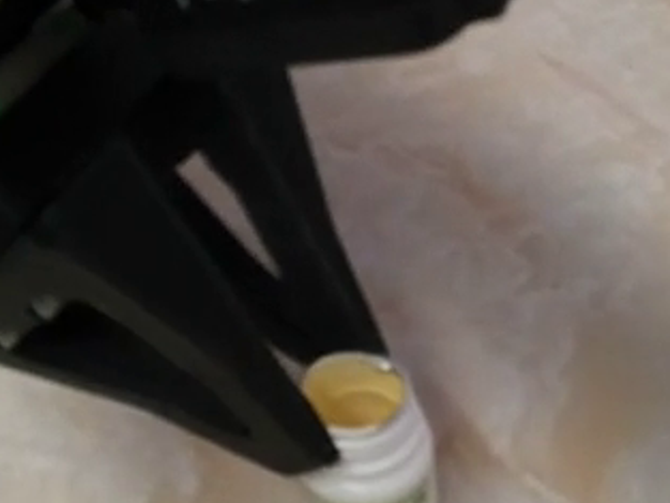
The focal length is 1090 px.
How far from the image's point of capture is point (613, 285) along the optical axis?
0.293 meters

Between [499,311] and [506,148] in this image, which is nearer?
[499,311]

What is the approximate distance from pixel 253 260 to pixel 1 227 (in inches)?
3.09

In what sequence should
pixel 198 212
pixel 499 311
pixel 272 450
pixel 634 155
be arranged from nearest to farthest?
1. pixel 272 450
2. pixel 198 212
3. pixel 499 311
4. pixel 634 155

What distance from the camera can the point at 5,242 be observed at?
163 mm

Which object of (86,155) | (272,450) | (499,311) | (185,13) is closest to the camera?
(185,13)

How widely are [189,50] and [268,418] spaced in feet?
0.266

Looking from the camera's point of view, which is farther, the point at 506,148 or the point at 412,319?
the point at 506,148

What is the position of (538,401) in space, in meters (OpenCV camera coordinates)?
(0.051, 0.037, 0.268)

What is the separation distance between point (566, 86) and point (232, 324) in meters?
0.211

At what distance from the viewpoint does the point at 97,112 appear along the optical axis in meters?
0.172

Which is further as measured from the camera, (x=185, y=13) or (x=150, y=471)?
(x=150, y=471)

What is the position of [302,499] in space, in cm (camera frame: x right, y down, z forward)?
(-0.8, 5.8, 25.4)

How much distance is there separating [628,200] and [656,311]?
4.5cm

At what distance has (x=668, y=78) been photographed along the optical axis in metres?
0.361

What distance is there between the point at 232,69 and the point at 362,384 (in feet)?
0.307

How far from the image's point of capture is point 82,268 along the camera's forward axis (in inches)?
6.54

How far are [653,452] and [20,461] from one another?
15.7cm

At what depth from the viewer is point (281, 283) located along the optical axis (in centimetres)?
23.1

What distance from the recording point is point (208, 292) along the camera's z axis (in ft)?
0.602

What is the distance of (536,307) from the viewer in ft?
0.955

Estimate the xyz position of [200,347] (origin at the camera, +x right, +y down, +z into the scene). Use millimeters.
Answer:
(-23, 16, 183)

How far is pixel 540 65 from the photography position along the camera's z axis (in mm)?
372
